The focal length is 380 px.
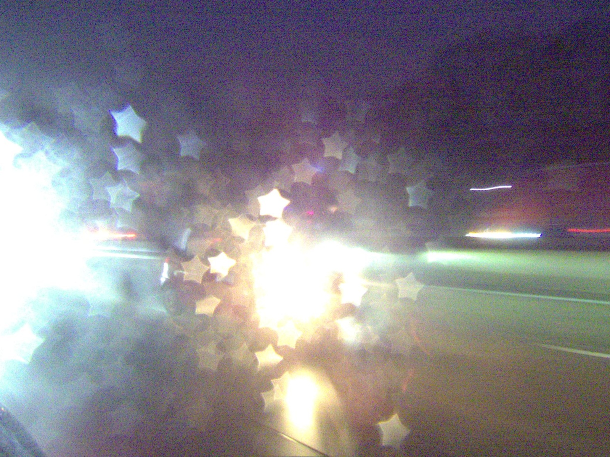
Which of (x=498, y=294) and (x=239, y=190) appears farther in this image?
(x=239, y=190)

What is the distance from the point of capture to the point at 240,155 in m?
65.4

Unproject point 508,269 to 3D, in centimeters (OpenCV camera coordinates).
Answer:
(526, 102, 986)

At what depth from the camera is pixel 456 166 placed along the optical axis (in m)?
44.0

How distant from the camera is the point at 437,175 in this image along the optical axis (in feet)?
143

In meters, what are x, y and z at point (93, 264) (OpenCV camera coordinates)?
(-10.49, 1.72, 18.86)

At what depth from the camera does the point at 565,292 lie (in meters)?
8.87

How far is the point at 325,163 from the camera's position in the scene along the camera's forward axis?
6356 centimetres

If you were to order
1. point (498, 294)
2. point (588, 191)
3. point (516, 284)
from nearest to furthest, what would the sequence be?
point (498, 294)
point (516, 284)
point (588, 191)

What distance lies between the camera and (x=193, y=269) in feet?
21.4

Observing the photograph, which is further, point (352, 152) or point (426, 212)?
point (352, 152)

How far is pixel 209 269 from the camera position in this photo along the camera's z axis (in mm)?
6541

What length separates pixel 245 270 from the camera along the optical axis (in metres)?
6.92

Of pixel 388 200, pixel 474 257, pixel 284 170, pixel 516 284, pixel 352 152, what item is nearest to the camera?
pixel 516 284

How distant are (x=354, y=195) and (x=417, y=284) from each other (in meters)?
36.4

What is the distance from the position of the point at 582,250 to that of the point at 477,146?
155 ft

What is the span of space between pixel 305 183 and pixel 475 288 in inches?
1851

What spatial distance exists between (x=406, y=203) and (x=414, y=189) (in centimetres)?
176

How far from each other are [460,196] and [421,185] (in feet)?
14.0

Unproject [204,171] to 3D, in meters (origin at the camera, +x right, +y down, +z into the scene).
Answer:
(-20.58, -11.43, 77.75)

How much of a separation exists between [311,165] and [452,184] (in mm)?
23726

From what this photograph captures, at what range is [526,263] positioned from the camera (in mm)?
9588
